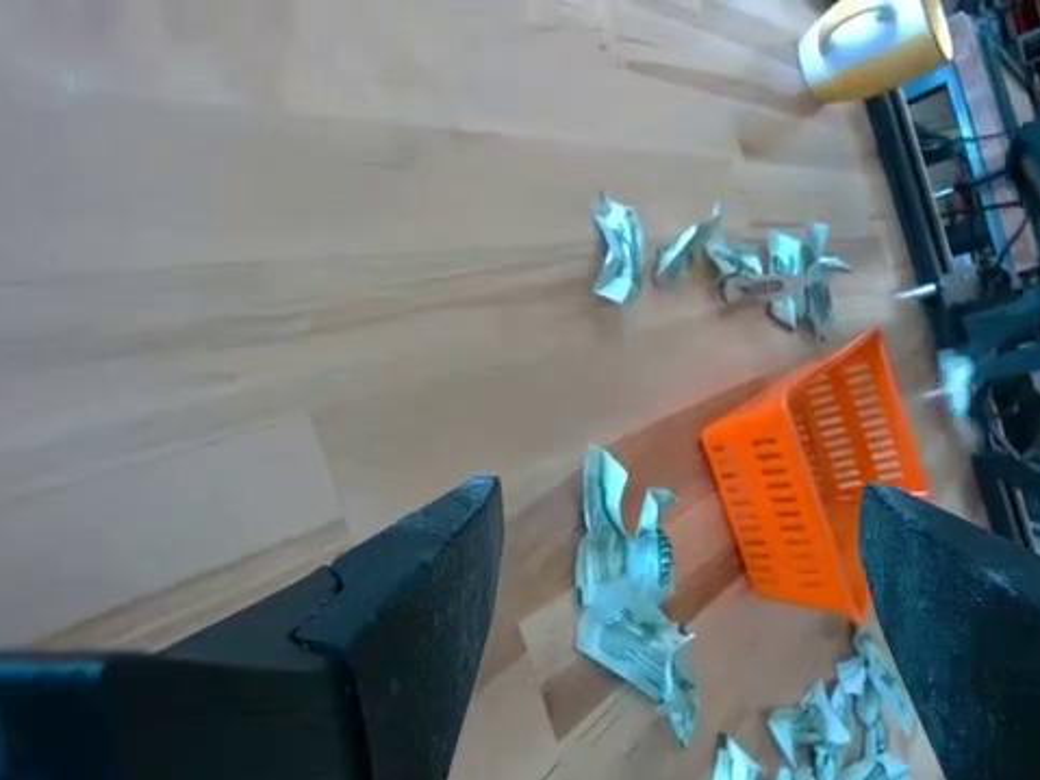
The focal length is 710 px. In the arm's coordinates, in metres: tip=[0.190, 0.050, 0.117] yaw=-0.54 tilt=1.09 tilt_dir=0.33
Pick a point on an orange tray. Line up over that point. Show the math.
Orange tray: pixel (793, 520)
Where the gripper would land: (286, 590)
Gap right in the picture ≈ 0.203 m
Gap up in the picture ≈ 0.047 m
Picture right, in the arm's axes = (cos(yaw), sin(yaw)) = (cos(-0.54), sin(-0.54)) = (0.858, -0.514)
Picture up, in the arm's axes = (-sin(yaw), cos(yaw)) = (0.514, 0.858)
Move = gap right × picture right + gap up × picture up = 0.203 × (0.858, -0.514) + 0.047 × (0.514, 0.858) = (0.198, -0.064) m
New position = tip + move = (0.190, 0.050) + (0.198, -0.064) = (0.388, -0.014) m
Length of the move = √(0.198² + (-0.064)²) = 0.208 m
Already lined up (within 0.02 m)? 0.208 ≥ 0.02, so no
